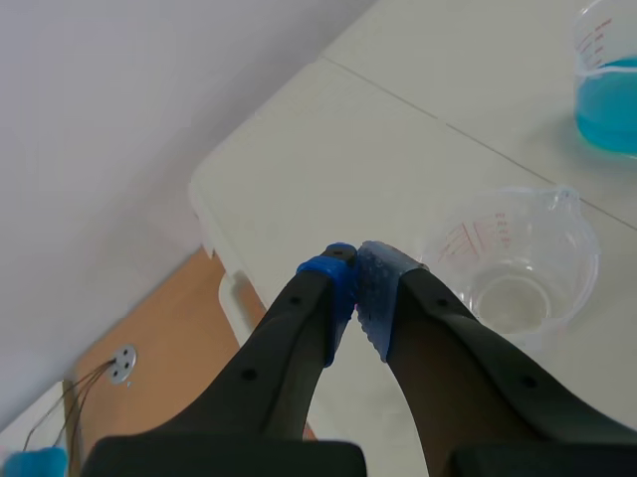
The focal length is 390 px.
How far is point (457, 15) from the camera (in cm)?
46.0
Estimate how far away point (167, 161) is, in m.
0.68
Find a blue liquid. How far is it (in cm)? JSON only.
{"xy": [607, 96], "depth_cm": 26.3}
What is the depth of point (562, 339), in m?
0.26
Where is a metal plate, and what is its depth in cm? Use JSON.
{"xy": [124, 357], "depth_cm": 75.5}
